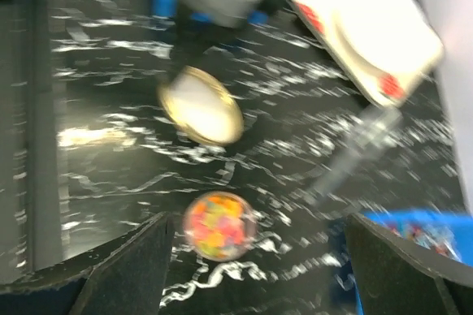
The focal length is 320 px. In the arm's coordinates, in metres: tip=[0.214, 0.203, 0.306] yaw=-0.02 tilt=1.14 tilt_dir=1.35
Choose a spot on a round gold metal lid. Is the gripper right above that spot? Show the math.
Round gold metal lid: pixel (197, 102)
Where the gripper would land: (172, 241)
Gap right in the picture ~ -0.005 m (measured in the arm's xy plane; from this camera angle, the point appears right of the landing spot)
Gap up in the picture ~ 0.126 m
Picture right, in the arm's axes = (cos(yaw), sin(yaw)) = (cos(-0.02), sin(-0.02)) = (1.000, -0.020)
Picture up, in the arm's axes = (-sin(yaw), cos(yaw)) = (0.020, 1.000)
Move = gap right * picture right + gap up * picture up = -0.005 * (1.000, -0.020) + 0.126 * (0.020, 1.000) = (-0.002, 0.126) m
Goal = tip + move = (0.214, 0.203) + (-0.002, 0.126) = (0.212, 0.329) m
Distance to move = sqrt((-0.002)**2 + 0.126**2) = 0.126 m
Lined up (within 0.02 m)? 0.126 >= 0.02, so no
